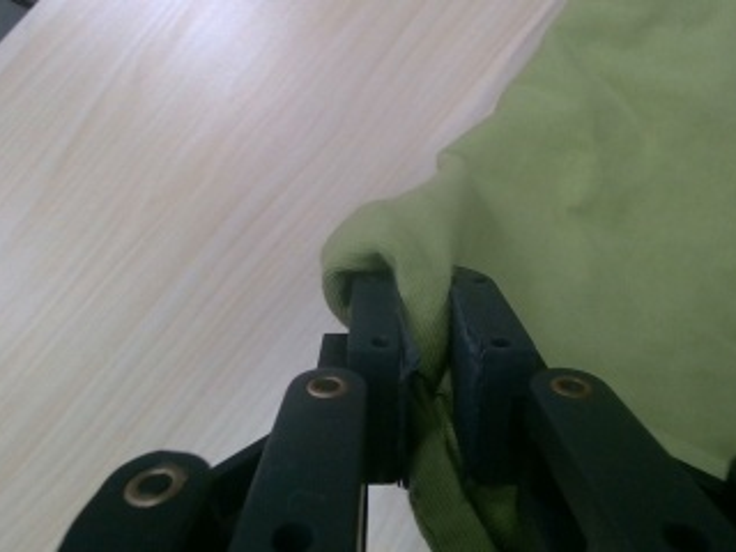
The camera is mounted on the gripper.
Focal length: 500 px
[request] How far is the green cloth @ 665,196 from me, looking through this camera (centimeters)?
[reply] The green cloth @ 665,196 sits about 20.1 cm away.
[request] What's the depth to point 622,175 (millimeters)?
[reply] It's about 206 mm away.
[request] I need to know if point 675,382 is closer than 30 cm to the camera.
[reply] Yep.
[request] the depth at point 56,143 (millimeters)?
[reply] Estimated at 282 mm.
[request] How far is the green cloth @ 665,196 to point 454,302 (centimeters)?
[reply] The distance is about 15.0 cm.
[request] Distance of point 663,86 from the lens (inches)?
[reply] The camera is 8.3 in from point 663,86.
